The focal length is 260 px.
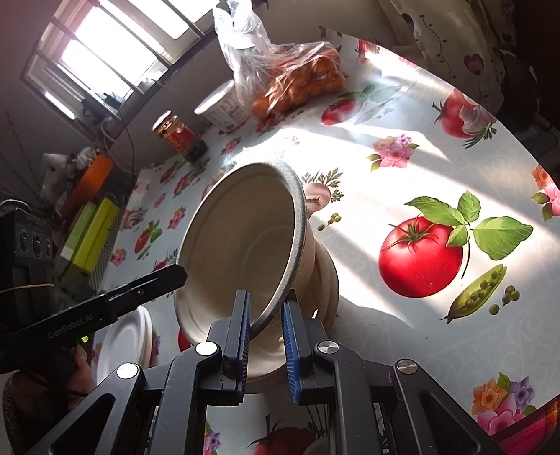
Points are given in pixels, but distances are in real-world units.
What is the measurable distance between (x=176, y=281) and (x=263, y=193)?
3.65 inches

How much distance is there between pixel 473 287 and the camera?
0.136 meters

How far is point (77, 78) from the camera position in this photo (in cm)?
58.9

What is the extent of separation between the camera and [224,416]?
0.186 m

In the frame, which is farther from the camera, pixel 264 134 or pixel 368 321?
pixel 264 134

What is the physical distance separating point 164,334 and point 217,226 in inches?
7.98

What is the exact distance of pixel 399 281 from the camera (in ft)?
0.573

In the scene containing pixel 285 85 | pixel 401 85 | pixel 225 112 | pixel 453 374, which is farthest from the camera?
pixel 225 112

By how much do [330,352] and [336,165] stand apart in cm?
24.2

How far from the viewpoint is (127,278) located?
478 millimetres

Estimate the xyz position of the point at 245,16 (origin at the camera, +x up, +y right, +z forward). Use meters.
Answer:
(0.319, -0.045, 0.290)

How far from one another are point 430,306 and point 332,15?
0.722 metres

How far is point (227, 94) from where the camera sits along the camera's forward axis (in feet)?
1.621

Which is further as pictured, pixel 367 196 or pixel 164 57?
pixel 164 57

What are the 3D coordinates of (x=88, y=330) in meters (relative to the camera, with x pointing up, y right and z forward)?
(-0.061, -0.111, 0.112)

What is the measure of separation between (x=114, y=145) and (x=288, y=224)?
35.20 inches

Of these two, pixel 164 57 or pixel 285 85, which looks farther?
pixel 164 57

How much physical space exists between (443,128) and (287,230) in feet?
0.659

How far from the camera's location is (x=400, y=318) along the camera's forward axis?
6.27 inches

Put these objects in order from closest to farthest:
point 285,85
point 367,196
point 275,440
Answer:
point 275,440, point 367,196, point 285,85

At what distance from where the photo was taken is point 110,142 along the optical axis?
2.496 feet

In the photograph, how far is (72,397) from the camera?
0.114m

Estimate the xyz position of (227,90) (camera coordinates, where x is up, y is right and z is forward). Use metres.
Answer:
(0.295, -0.108, 0.490)
